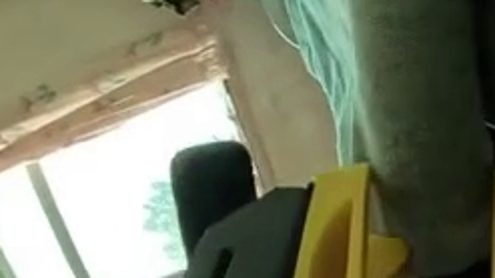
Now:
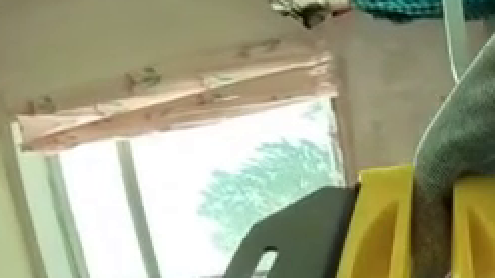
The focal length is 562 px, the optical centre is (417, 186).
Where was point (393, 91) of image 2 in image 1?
[280, 62]
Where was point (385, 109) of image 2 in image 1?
[278, 82]
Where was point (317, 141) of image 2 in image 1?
[220, 125]
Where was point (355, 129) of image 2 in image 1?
[254, 108]
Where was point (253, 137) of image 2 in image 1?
[157, 133]
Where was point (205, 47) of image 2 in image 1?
[92, 53]
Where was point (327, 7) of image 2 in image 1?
out of view
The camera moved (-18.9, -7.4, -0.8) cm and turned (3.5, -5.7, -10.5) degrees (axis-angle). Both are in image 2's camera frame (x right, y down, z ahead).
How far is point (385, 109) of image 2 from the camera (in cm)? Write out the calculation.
Same point in image 1: (278, 82)
Lens distortion: small
Without the rotation = (278, 82) rotated by (-3.5, 5.7, 10.5) degrees = (354, 101)
Shift in x = 354 − 385 = -31 px
Pixels from centre = 354 − 417 = -63 px
Depth = (focal length × move right − pixels from centre × move ahead) ÷ shift = (562 × (-18.9) − (-63) × (-0.8)) ÷ (-31) = (-10621.8 − 50.4) ÷ (-31) = -10672.2 ÷ (-31) = 344.3 cm
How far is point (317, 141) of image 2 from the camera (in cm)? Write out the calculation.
Same point in image 1: (220, 125)
Lens distortion: too large to triangulate
Estimated depth ≈ 359.6 cm
